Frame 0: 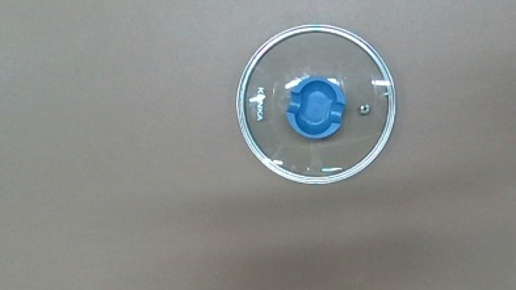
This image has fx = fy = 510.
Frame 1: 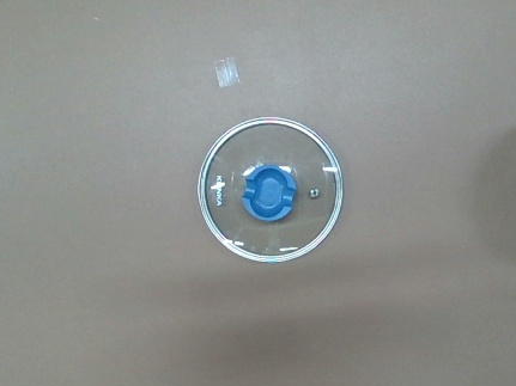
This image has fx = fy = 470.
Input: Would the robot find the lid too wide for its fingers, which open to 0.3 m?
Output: No.
